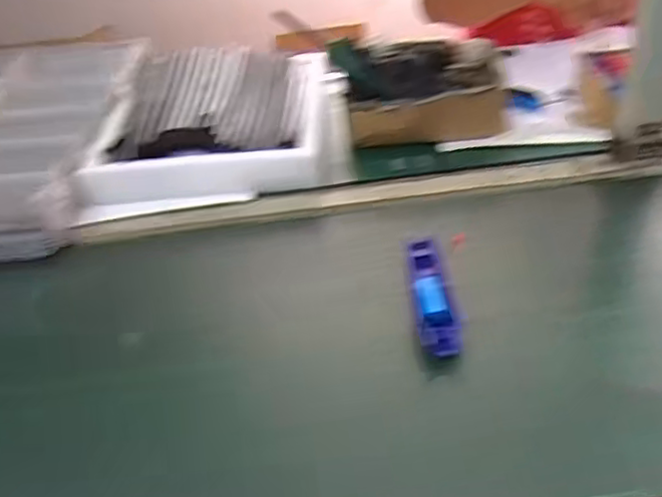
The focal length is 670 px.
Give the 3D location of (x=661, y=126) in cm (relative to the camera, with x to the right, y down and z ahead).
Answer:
(37.0, -13.7, 75.0)

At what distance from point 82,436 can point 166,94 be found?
1.600 feet

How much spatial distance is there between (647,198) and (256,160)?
467 mm

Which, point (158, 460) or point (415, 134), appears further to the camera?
point (415, 134)

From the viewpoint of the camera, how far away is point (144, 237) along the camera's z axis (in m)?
0.74

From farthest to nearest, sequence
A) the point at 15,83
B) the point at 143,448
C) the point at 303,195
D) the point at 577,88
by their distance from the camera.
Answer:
the point at 15,83 > the point at 577,88 > the point at 303,195 > the point at 143,448

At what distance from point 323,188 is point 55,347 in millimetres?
346

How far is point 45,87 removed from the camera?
1042mm

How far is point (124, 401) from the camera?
715 millimetres

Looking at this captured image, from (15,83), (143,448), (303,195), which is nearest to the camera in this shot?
(143,448)

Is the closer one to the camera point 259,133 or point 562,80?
point 259,133

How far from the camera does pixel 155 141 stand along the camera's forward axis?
32.01 inches

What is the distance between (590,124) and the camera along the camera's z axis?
822 mm

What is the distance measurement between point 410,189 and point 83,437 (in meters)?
0.46

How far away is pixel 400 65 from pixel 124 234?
16.01 inches

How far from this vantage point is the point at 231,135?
83.9 cm

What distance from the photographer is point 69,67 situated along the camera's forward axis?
1073 millimetres

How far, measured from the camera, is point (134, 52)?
1.08m

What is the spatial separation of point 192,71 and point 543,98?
1.691 ft

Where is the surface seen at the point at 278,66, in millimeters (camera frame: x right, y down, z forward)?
(-80, -276, 1012)

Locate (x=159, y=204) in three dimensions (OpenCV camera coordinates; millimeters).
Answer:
(-195, -50, 760)

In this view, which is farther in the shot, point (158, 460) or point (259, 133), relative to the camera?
point (259, 133)

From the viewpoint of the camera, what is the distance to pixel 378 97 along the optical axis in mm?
829
